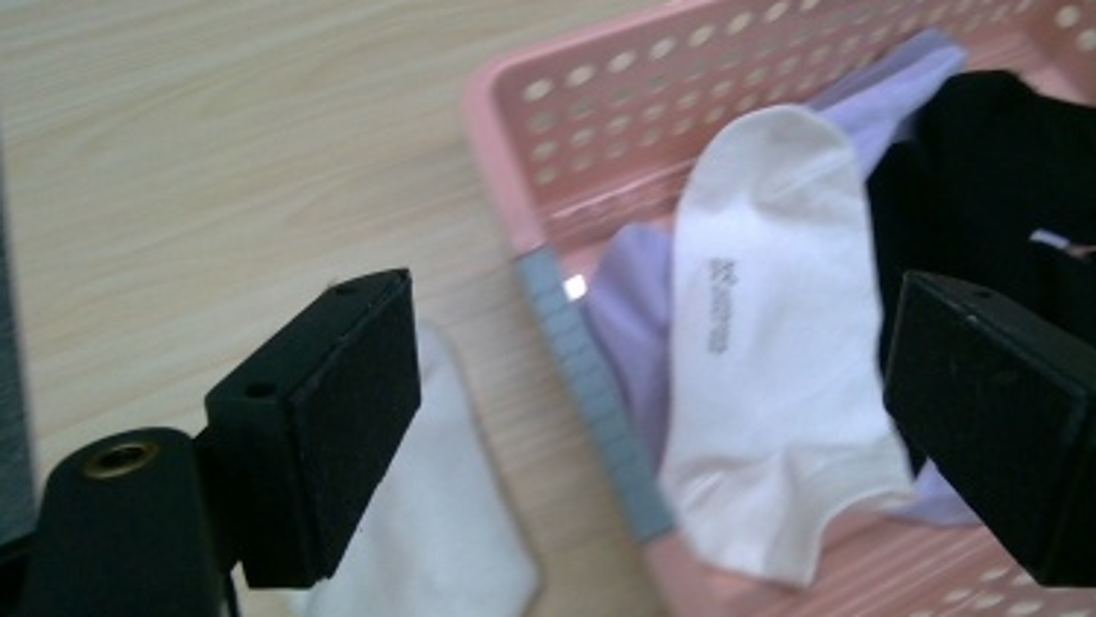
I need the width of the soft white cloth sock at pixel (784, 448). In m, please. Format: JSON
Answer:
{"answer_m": 0.078}
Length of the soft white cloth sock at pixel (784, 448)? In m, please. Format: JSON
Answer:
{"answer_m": 0.166}
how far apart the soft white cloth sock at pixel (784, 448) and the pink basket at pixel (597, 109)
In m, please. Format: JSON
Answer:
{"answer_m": 0.137}
